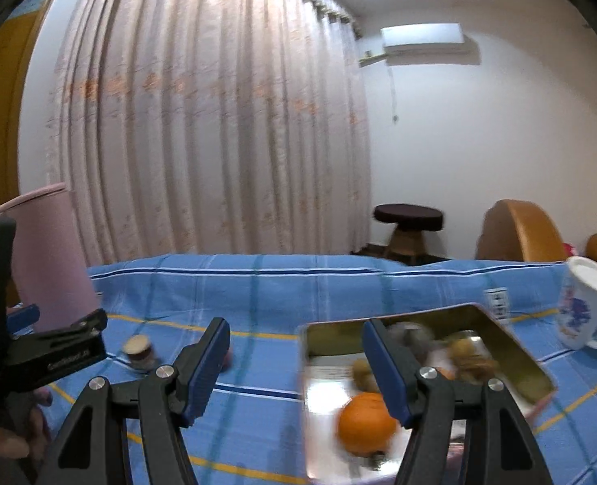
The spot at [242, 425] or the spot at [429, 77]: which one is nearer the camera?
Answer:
the spot at [242, 425]
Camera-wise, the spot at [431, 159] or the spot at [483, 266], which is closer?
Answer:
the spot at [483, 266]
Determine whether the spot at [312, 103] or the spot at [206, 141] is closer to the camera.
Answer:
the spot at [206, 141]
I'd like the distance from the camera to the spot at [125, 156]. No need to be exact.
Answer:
around 74 cm
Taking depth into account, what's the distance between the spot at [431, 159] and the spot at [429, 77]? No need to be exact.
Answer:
around 84 cm
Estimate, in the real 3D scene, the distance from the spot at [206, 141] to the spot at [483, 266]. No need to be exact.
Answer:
around 115 cm
